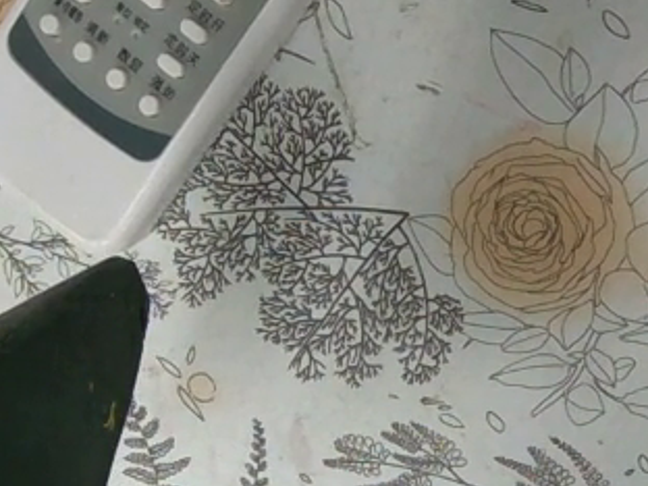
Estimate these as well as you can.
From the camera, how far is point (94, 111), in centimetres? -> 20.2
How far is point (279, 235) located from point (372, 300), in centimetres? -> 2.7
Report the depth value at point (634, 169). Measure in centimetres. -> 19.0
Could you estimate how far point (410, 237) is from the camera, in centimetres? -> 20.6
